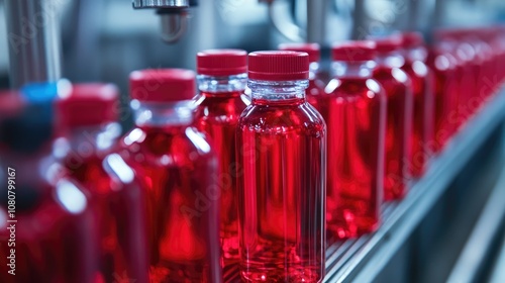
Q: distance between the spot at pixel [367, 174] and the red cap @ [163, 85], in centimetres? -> 29.6 centimetres
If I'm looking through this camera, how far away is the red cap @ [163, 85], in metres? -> 0.534 metres
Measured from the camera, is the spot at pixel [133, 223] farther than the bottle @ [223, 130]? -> no
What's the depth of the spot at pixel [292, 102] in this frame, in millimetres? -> 625 millimetres
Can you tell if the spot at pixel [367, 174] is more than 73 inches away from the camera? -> no
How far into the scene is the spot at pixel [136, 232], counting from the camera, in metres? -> 0.524 metres
